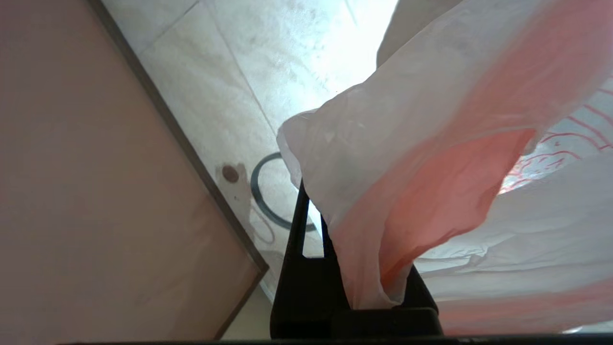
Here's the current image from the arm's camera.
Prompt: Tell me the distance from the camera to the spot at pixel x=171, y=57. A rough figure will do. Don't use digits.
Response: eighty-four centimetres

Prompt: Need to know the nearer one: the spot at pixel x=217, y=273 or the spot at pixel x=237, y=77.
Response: the spot at pixel x=237, y=77

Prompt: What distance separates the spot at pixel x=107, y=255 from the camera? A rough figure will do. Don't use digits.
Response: seventy-two centimetres

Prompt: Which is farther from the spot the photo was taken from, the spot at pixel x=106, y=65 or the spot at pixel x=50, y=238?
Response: the spot at pixel x=106, y=65

